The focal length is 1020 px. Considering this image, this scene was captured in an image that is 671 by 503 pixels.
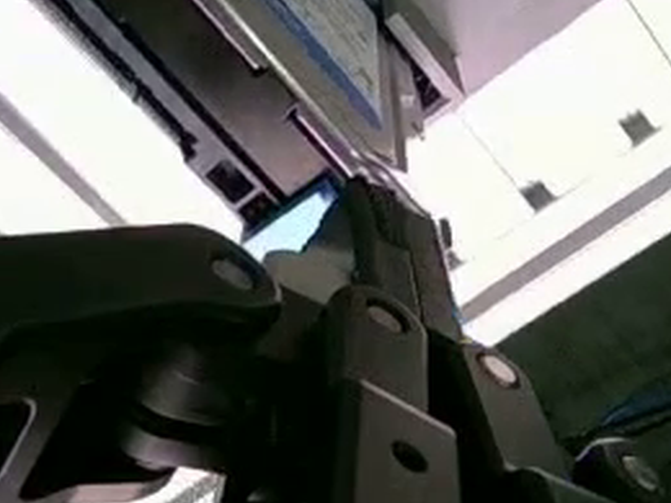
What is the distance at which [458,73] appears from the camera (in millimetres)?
313

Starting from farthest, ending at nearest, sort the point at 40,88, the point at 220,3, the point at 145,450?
the point at 40,88
the point at 220,3
the point at 145,450

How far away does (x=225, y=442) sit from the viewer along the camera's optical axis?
0.11 m

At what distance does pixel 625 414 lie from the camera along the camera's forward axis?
4.675 ft

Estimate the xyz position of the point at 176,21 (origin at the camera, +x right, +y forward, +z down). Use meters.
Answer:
(-0.026, 0.171, -0.038)

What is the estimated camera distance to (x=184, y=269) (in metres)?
0.11

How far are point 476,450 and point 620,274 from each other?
1.26 meters

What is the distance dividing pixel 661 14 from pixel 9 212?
22.9cm

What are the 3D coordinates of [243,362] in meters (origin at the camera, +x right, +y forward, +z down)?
(-0.010, 0.112, 0.012)

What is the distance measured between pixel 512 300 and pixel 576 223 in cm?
3.7

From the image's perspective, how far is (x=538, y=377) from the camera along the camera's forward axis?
139.7cm

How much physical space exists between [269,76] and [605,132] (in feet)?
0.66

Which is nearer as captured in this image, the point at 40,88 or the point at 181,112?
the point at 181,112

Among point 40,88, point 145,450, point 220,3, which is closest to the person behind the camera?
point 145,450

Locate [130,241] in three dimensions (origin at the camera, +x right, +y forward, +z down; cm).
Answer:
(-2.2, 11.0, -0.1)

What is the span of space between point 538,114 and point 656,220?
0.06 metres

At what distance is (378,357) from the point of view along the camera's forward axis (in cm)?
11.1

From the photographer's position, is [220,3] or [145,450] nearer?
[145,450]

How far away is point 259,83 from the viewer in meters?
0.18

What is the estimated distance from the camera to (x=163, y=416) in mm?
111

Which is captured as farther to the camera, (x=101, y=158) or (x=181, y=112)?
(x=101, y=158)

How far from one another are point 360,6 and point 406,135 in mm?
57

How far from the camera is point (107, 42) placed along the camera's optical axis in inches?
6.84
